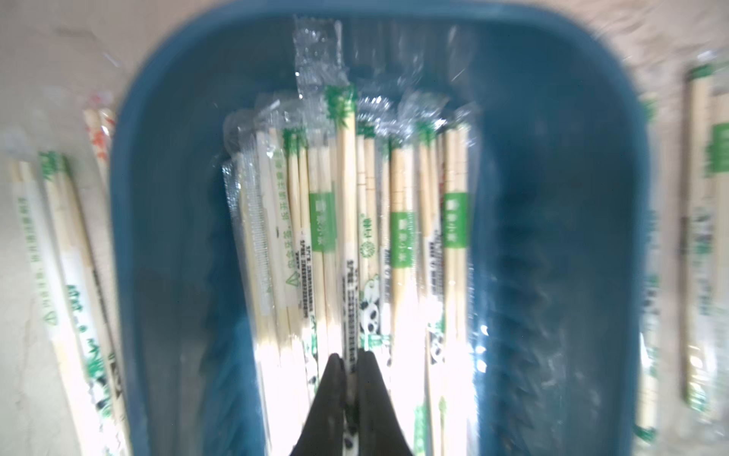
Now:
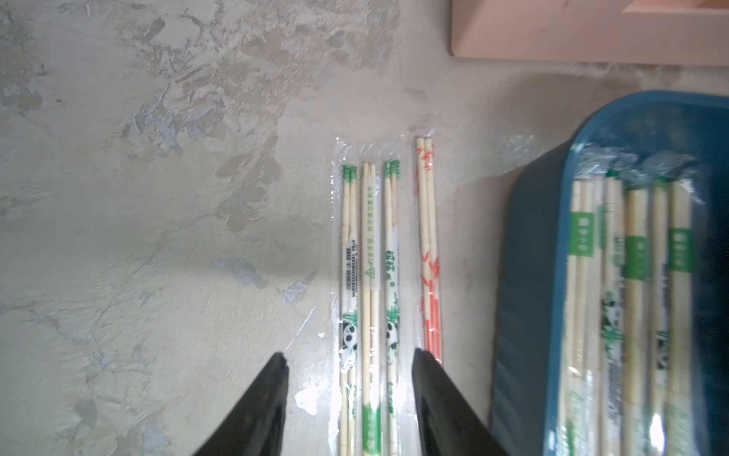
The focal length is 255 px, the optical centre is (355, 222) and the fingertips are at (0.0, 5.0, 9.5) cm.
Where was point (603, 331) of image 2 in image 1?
[358, 340]
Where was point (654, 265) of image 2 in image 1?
[423, 245]
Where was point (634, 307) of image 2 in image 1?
[400, 301]
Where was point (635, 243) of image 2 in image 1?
[397, 220]
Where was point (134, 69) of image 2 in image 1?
out of view
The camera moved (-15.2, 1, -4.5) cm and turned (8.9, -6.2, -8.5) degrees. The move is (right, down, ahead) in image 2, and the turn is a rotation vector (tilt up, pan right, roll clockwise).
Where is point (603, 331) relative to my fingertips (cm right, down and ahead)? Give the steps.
In image 1: (358, 340)
Lens distortion: small
Corrected for the turn = (358, 340) rotated by (-8.9, 6.2, 8.5) degrees = (365, 394)
Disparity in x = 365 − 603 = -238 px
Pixels from centre = 365 − 355 = 10 px
Depth = (focal length × move right − pixels from centre × move ahead) / disparity = (255 × (-15.2) − 10 × (-4.5)) / (-238) = (-3876 − (-45)) / (-238) = -3831 / (-238) = 16.1 cm
Right of the camera ≈ 15.7 cm
Down from the camera ≈ 6.5 cm
From the fingertips = (right, down, depth) − fingertips = (15.7, 6.5, 16.1) − (0.0, 5.0, 9.5) = (15.7, 1.5, 6.6) cm
Between the fingers? no
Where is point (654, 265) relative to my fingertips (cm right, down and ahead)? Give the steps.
In image 1: (423, 245)
Lens distortion: small
Corrected for the turn = (423, 245) rotated by (-8.9, 6.2, 8.5) degrees = (449, 300)
Disparity in x = 449 − 654 = -205 px
Pixels from centre = 449 − 355 = 94 px
Depth = (focal length × move right − pixels from centre × move ahead) / disparity = (255 × (-15.2) − 94 × (-4.5)) / (-205) = (-3876 − (-423)) / (-205) = -3453 / (-205) = 16.8 cm
Right of the camera ≈ 19.9 cm
Down from the camera ≈ 2.7 cm
From the fingertips = (right, down, depth) − fingertips = (19.9, 2.7, 16.8) − (0.0, 5.0, 9.5) = (19.9, -2.3, 7.3) cm
Between the fingers? no
